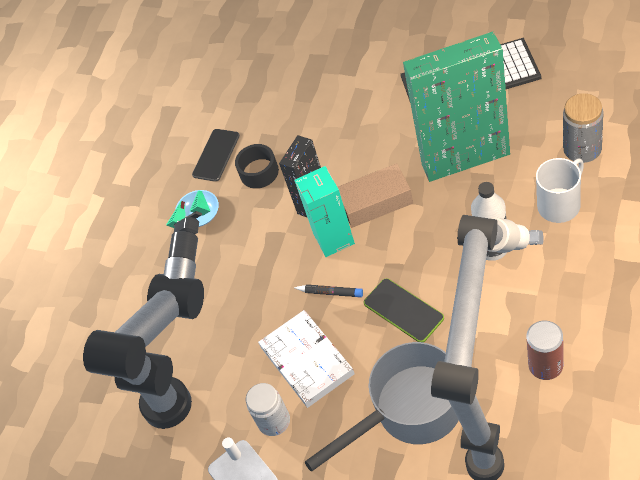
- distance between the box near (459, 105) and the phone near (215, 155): 0.62 m
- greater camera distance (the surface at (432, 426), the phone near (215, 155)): the phone near (215, 155)
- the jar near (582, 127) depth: 2.21 m
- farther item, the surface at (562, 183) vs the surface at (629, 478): the surface at (562, 183)
